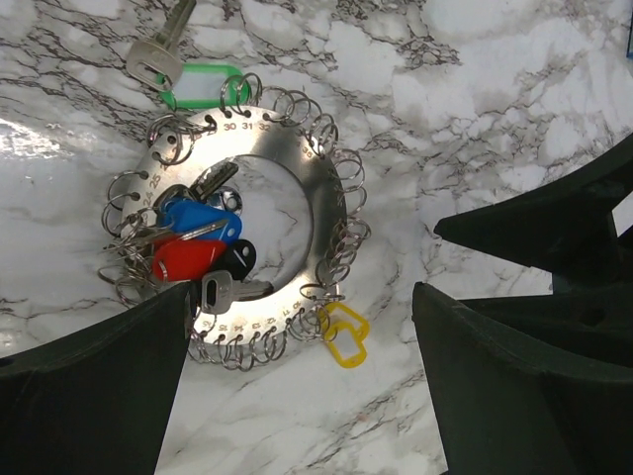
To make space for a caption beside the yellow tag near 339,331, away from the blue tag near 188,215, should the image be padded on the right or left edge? right
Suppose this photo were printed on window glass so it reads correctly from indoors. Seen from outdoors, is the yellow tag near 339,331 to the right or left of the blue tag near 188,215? left
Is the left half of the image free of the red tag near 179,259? no
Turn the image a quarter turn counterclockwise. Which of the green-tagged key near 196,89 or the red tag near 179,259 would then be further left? the green-tagged key
